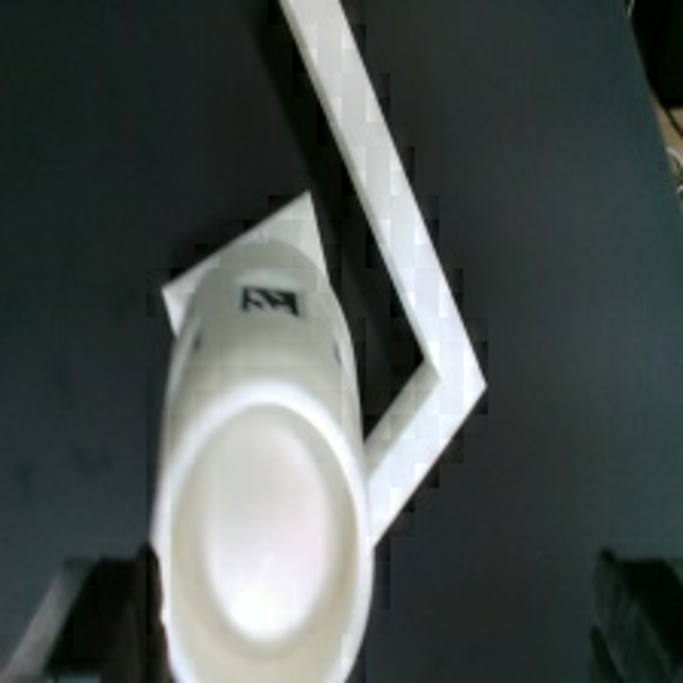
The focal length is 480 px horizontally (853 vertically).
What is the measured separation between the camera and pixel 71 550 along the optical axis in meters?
0.279

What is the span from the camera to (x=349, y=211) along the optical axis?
283 mm

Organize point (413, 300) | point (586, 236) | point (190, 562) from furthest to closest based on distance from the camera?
1. point (586, 236)
2. point (413, 300)
3. point (190, 562)

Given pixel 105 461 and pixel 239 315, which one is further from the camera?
pixel 105 461

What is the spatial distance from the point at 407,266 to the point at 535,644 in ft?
0.613

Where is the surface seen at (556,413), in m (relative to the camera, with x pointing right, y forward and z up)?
(0.138, 0.318, -0.028)

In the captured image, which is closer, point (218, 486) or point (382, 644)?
point (218, 486)

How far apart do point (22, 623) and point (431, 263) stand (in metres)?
0.262

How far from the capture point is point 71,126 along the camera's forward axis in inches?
10.06

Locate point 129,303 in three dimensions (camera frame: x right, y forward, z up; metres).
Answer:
(-0.121, 0.269, 0.010)

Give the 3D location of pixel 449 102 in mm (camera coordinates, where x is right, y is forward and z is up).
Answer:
(61, 285, 78)

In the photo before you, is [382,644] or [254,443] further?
[382,644]

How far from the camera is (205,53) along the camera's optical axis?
26.2cm

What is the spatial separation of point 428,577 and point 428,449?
0.224 ft

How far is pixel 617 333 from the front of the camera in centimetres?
31.8

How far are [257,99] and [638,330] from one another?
0.259 m

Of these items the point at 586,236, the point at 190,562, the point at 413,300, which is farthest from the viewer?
the point at 586,236

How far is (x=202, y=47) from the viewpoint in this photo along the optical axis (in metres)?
0.261

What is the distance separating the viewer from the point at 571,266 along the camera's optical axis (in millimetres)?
308

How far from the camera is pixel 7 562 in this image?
0.898ft

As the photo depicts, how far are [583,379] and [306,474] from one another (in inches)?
9.37

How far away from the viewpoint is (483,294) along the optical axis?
30.1cm

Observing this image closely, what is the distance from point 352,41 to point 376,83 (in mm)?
38
